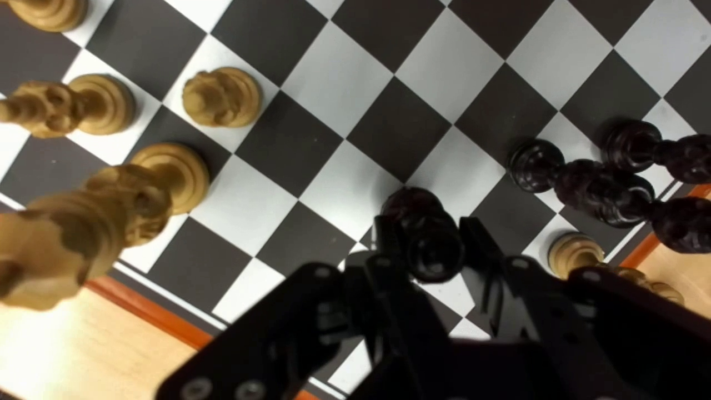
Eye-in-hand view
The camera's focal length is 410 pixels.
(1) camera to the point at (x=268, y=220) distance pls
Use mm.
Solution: 214
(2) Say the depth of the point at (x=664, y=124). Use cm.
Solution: 21.8
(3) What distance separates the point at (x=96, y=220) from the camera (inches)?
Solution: 4.5
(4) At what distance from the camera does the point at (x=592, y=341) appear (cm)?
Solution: 8.7
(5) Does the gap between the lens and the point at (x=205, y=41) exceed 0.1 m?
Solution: yes
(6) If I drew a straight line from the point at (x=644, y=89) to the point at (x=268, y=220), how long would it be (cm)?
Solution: 20.8
